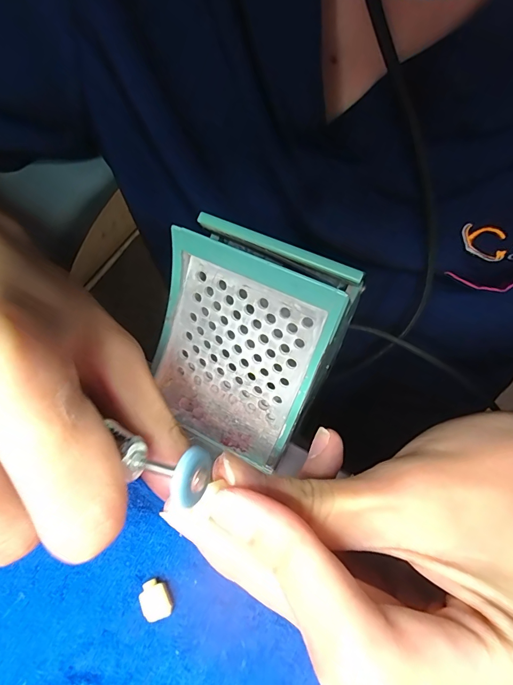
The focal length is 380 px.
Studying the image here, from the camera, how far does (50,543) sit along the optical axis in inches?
3.41

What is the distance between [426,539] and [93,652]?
132 millimetres

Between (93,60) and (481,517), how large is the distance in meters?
0.257

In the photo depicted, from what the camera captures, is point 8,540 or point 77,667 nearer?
point 8,540

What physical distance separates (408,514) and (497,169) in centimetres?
18.9

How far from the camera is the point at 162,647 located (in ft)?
0.474

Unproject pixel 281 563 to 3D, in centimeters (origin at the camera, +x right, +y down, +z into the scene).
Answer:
(0.6, 5.1, 8.8)

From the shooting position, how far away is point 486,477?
0.109 meters

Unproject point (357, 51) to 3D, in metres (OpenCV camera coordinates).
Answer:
(0.047, -0.134, 0.179)

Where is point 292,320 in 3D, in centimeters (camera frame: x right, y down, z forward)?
(1.4, -0.9, 15.5)

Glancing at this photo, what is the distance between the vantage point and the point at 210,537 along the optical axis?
9.9cm

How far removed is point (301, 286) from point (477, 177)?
13.9 cm

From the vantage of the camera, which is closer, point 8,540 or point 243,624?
point 8,540

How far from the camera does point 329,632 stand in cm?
7.8

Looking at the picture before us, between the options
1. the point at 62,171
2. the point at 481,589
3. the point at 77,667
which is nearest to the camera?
the point at 481,589

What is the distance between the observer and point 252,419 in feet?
0.582

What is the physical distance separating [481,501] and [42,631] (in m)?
0.166

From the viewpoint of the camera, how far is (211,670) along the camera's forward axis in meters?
0.141

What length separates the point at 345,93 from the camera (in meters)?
0.194

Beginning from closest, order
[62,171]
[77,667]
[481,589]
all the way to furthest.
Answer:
[481,589]
[77,667]
[62,171]

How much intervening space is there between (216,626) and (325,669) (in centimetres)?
8.9

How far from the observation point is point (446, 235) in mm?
242
